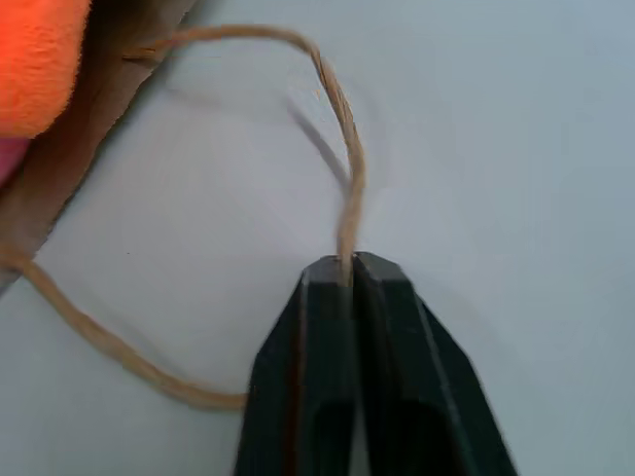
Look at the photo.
> Would you say the spot at [92, 208] lies more than 27 cm from where the camera is? Return a boolean.
false
> distance camera the spot at [312, 202]
Answer in cm.
It's roughly 10.9 cm from the lens.
> Say the depth of the spot at [290, 129]. Answer in cm.
The spot at [290, 129] sits about 11.8 cm away.
> What depth does the camera see the spot at [98, 348] at in cm?
Somewhere near 9.3 cm.
> So is the spot at [392, 144] further from the camera than 17 cm, would you say? Return a boolean.
false
